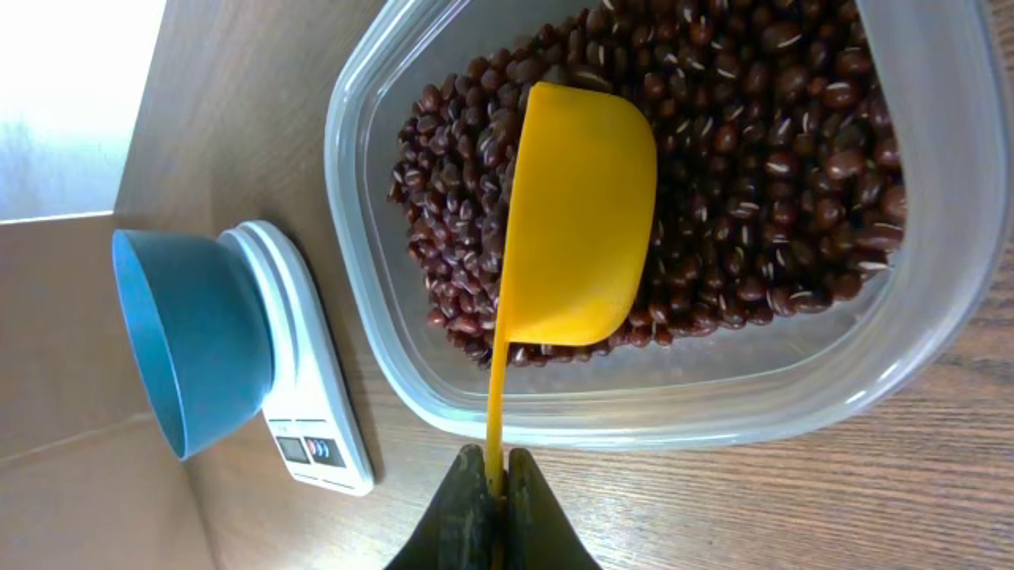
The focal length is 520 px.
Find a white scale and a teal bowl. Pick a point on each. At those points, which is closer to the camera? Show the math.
White scale: pixel (308, 410), depth ~ 38.3 cm
Teal bowl: pixel (195, 319), depth ~ 31.6 cm
Comparison: 31.6 < 38.3
Answer: teal bowl
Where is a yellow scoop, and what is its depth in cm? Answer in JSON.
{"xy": [582, 195], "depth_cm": 11.0}
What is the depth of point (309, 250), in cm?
37.9
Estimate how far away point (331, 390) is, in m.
0.363
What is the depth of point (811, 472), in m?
0.152
